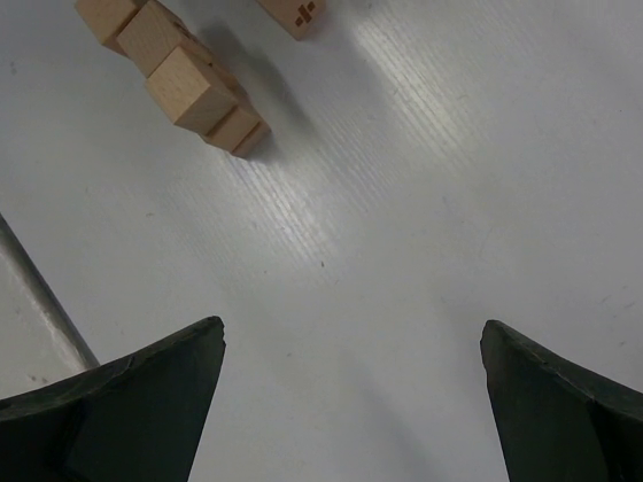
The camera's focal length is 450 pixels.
**Question:** Along the image's horizontal axis, which side of the plain cube at (107, 17) do the jaws fall on?
**Answer:** Right.

**Question:** to avoid bumping into the block at (186, 86), should the gripper go left or right?
**Answer:** Right.

